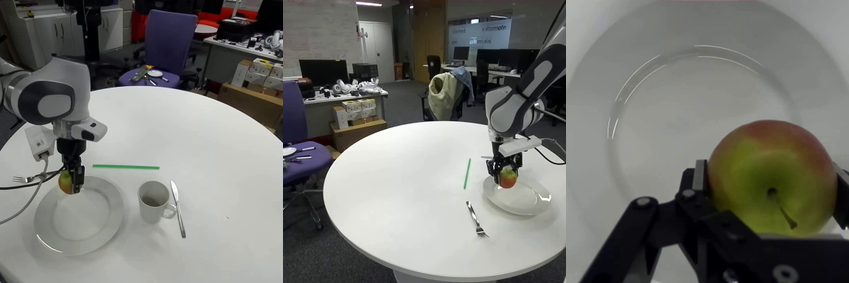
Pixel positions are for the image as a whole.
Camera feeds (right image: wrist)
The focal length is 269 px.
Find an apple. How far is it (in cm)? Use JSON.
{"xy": [773, 176], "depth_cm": 13.1}
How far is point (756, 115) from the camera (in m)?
0.232
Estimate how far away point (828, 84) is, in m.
0.208
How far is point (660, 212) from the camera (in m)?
0.117
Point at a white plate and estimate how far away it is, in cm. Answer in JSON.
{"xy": [690, 114], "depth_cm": 24.1}
